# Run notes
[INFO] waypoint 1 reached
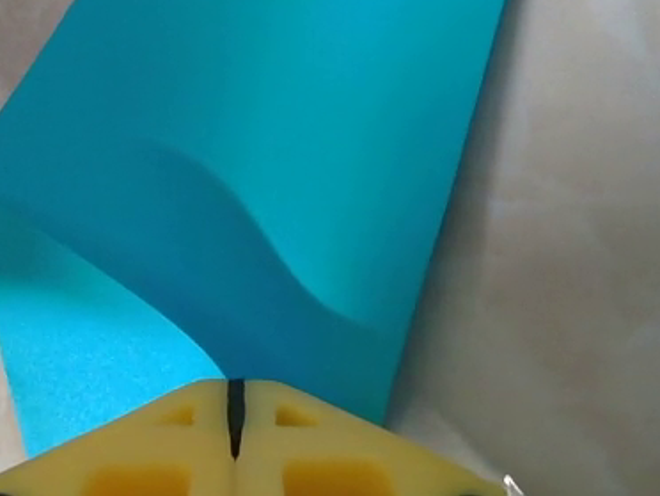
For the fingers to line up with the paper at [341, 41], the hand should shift 16mm to the right.
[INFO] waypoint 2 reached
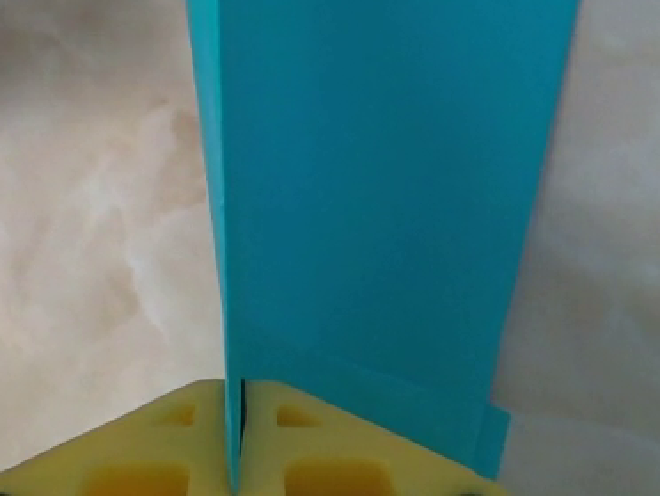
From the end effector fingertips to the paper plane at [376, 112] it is 59mm.
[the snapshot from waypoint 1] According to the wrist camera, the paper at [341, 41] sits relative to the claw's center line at 42mm up.
